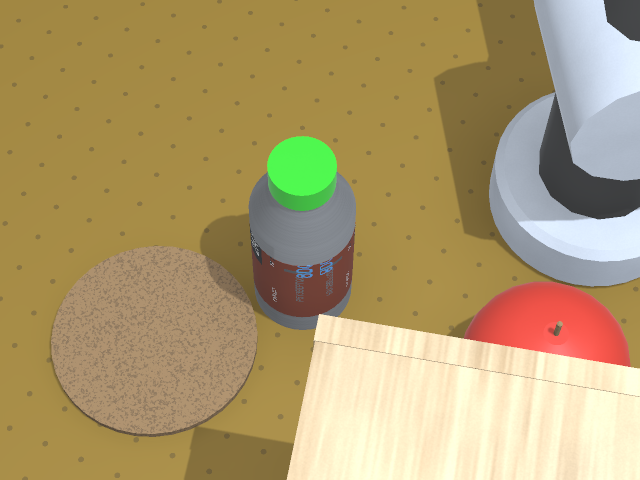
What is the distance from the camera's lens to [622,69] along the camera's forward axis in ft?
1.89

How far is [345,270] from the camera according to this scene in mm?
666

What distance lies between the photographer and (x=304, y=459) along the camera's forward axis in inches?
18.93

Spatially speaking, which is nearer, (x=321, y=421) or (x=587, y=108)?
(x=321, y=421)

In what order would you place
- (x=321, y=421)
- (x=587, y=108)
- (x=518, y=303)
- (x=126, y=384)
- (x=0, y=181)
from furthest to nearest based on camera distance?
(x=0, y=181) → (x=126, y=384) → (x=518, y=303) → (x=587, y=108) → (x=321, y=421)

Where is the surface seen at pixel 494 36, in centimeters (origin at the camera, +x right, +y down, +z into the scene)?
(9.7, -11.3, 78.5)

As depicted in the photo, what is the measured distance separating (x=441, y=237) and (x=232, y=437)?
0.492 feet

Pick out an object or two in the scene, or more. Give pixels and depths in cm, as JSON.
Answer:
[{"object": "bottle", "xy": [302, 234], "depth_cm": 62.3}]

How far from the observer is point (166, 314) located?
0.70 m

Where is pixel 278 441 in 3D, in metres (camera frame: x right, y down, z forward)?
(-0.020, 0.096, 0.672)

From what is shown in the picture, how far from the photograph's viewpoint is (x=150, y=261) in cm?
71.3

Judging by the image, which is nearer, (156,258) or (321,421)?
(321,421)

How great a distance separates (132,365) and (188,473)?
61mm

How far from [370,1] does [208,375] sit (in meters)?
0.24

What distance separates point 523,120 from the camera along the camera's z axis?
71.7 centimetres

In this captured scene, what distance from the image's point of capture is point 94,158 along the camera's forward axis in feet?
2.45

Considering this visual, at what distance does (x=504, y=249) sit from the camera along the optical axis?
722mm

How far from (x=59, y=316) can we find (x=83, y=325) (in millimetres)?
13
